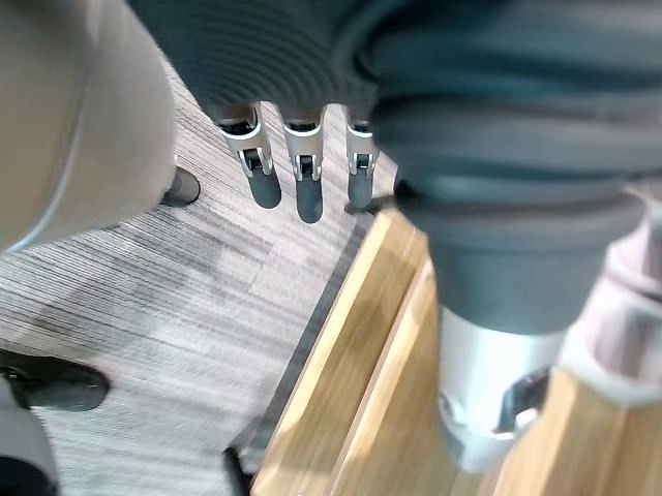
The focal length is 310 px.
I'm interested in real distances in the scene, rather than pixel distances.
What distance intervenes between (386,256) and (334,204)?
6.27 inches

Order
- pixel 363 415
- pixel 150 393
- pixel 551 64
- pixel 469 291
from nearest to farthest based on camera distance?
pixel 551 64 < pixel 469 291 < pixel 363 415 < pixel 150 393

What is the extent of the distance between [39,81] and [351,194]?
0.495 ft

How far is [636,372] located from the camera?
0.814 feet

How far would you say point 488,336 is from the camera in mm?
63

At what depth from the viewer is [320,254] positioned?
0.63m

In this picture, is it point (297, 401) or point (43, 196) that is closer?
point (43, 196)

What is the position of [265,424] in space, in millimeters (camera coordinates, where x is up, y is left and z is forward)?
(-320, 143, 594)

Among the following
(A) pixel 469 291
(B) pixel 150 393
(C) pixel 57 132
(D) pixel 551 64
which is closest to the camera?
(D) pixel 551 64

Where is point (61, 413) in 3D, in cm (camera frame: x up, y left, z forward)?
(-23.1, 40.8, 45.1)

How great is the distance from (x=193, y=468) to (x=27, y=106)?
607 mm

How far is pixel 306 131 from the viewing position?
12.9cm

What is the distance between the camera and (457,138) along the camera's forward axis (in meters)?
0.05

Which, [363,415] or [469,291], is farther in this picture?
[363,415]

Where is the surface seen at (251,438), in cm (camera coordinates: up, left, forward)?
(-34.2, 16.6, 58.4)

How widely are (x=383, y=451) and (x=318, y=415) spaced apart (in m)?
0.18

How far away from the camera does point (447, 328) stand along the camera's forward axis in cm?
6.9

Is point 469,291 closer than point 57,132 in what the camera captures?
Yes

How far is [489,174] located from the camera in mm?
47

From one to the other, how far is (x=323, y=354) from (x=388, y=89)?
0.52 meters

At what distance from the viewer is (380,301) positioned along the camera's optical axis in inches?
22.27

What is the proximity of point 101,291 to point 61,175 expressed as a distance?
37.3 cm

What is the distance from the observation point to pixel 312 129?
0.426 ft
